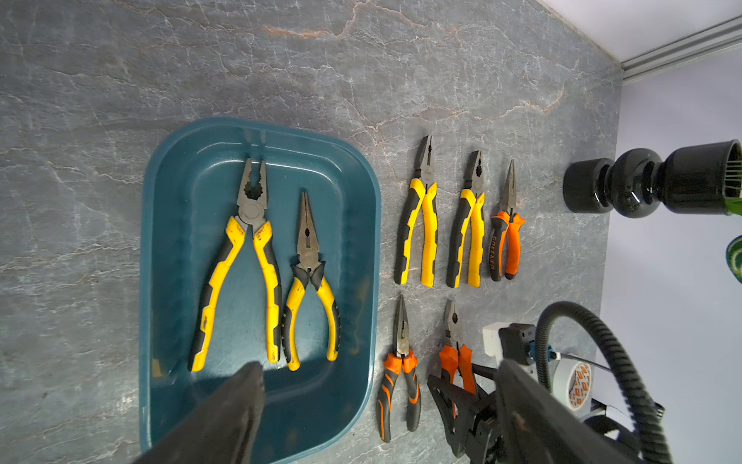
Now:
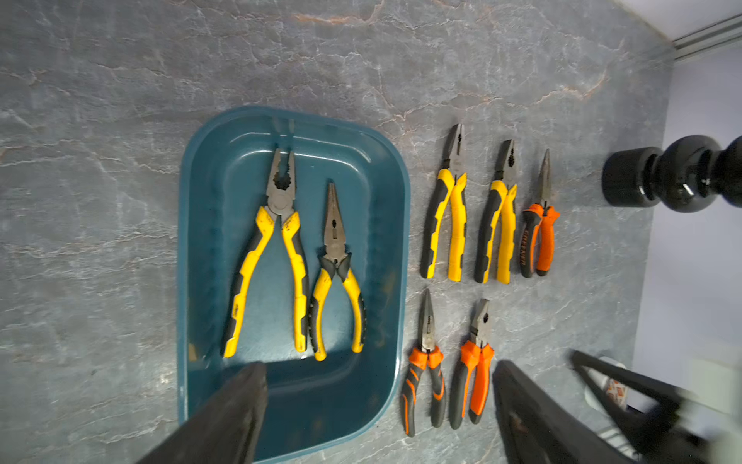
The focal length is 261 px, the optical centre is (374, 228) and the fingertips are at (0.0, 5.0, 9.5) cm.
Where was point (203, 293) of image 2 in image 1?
[169, 306]
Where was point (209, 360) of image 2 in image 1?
[175, 375]
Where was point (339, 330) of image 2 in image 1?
[314, 339]
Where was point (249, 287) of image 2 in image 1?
[219, 298]
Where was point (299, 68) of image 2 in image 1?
[271, 79]
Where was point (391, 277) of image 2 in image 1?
[364, 285]
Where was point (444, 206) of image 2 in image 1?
[416, 214]
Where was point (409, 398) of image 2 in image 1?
[385, 404]
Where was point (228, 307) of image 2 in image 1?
[196, 320]
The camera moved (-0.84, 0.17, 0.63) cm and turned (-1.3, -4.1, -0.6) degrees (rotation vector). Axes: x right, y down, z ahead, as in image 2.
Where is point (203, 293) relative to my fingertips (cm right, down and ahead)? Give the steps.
Same point in image 1: (169, 306)
Lens distortion: small
Without the rotation = (169, 306) rotated by (1.3, 4.1, 0.6) degrees = (198, 294)
Disparity in x = 198 - 203 = -5 px, too small to triangulate
Depth by eye ≈ 19.6 cm
Right of the camera ≈ -12.9 cm
Down from the camera ≈ 4.6 cm
From the fingertips = (right, down, depth) - fingertips = (-12.9, 4.6, 19.6) - (0.0, 5.0, 9.5) = (-12.9, -0.4, 10.1) cm
If I closed now, would that point be between the fingertips? no
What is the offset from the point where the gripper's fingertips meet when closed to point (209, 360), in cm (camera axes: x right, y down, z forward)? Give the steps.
Same point in image 1: (175, 375)
Lens distortion: small
Without the rotation = (175, 375) rotated by (1.3, 4.1, 0.6) degrees = (204, 358)
Disparity in x = 204 - 209 = -5 px, too small to triangulate
Depth by eye ≈ 21.6 cm
Right of the camera ≈ -13.7 cm
Down from the camera ≈ 10.3 cm
From the fingertips = (right, down, depth) - fingertips = (-13.7, 10.3, 21.6) - (0.0, 5.0, 9.5) = (-13.7, 5.3, 12.1) cm
If I closed now, would that point be between the fingertips? no
